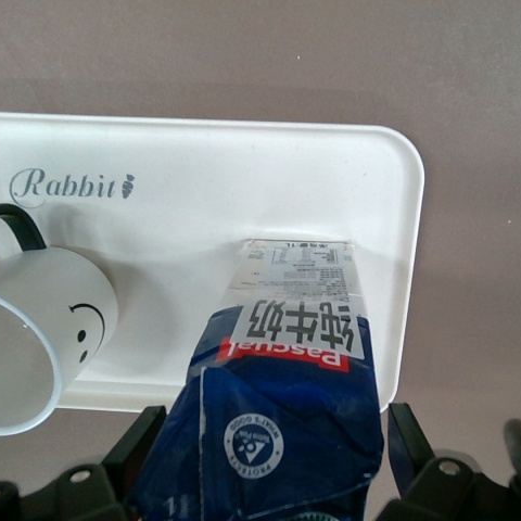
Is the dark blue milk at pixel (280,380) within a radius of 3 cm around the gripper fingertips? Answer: No.
